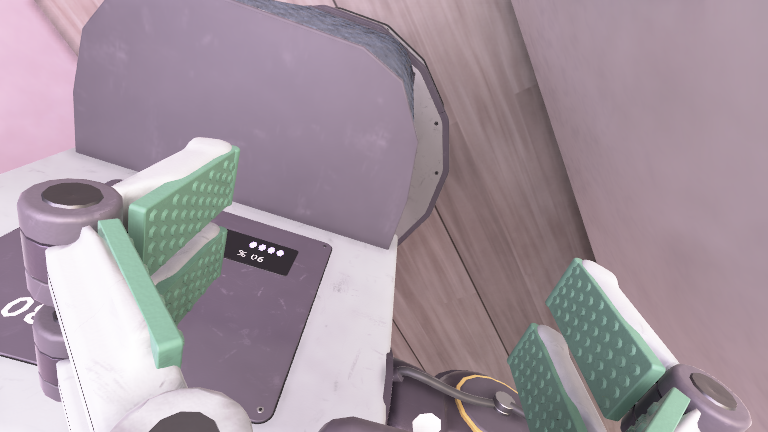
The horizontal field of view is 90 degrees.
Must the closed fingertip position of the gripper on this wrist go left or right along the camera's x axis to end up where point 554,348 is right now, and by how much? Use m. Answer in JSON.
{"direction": "right", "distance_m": 0.056}

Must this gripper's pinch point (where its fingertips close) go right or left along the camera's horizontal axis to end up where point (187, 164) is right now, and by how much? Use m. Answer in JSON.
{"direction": "left", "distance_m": 0.051}

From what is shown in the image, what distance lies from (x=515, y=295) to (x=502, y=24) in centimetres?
84.1

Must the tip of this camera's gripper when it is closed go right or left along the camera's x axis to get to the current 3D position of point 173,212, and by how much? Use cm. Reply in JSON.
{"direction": "left", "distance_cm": 5.1}

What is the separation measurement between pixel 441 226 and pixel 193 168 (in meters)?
1.146

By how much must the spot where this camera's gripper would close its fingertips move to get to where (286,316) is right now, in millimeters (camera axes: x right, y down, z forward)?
(-71, 54, 141)

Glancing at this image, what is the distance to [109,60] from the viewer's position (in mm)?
334

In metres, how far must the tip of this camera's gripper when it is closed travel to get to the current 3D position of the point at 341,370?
0.147

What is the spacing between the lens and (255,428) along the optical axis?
203 millimetres

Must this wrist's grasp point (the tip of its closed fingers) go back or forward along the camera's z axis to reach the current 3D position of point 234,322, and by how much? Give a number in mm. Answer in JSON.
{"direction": "forward", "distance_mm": 122}

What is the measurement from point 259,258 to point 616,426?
1.825 metres

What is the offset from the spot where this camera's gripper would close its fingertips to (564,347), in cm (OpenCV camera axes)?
(6.0, 2.8, -0.1)

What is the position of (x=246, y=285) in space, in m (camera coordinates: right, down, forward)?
(-0.103, 0.052, 0.290)

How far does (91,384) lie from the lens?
52 millimetres

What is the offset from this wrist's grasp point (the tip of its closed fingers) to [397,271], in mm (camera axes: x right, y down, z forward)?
(44, 170, 1172)

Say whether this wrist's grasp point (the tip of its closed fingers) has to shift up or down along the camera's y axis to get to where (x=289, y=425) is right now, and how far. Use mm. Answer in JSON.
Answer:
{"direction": "down", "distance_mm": 97}

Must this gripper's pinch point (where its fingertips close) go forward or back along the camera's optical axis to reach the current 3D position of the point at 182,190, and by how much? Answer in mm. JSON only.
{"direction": "back", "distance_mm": 44}

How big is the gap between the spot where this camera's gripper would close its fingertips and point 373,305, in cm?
19.2

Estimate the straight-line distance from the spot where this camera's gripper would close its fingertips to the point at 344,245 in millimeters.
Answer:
251

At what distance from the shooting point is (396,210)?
380 mm
